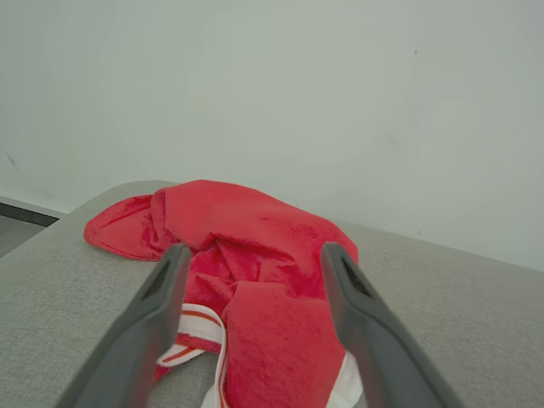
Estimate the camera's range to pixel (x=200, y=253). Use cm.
25.5 cm.
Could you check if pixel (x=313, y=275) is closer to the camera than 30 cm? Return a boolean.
True
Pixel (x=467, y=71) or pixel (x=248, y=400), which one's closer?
Pixel (x=248, y=400).
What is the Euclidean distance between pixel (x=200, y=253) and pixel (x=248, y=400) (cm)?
11.7 cm.
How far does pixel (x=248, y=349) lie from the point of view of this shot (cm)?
17.5 cm.
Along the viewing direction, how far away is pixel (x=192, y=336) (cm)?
20.6 cm.
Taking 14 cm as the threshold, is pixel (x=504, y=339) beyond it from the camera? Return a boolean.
True
